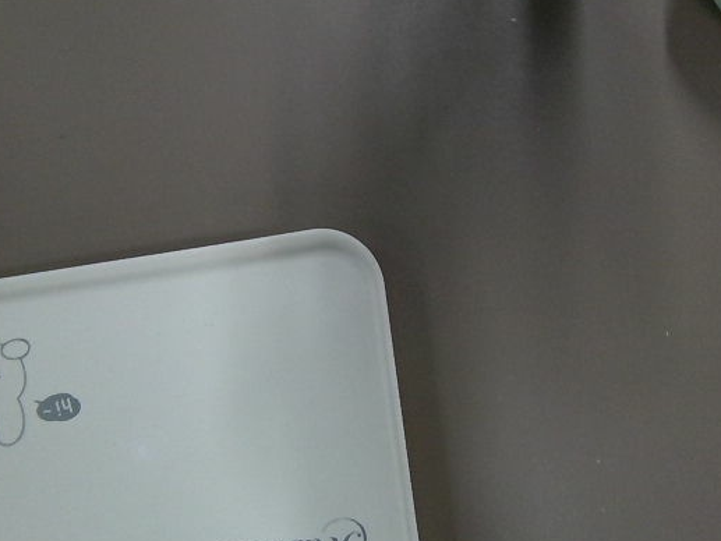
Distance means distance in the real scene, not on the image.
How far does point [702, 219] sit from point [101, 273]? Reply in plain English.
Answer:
Close to 331 mm.
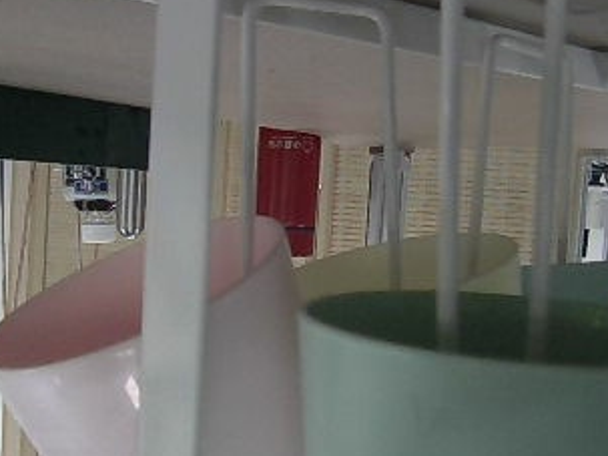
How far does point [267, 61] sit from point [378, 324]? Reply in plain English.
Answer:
Close to 273 mm.
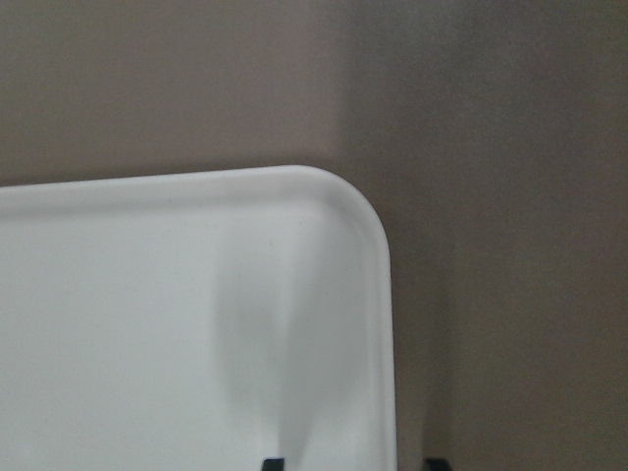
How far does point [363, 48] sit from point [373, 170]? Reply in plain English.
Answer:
Close to 47 mm.
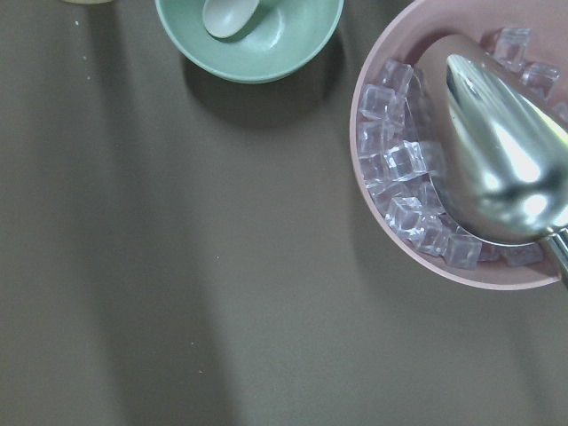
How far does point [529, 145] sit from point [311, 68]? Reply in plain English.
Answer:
Close to 179 mm.
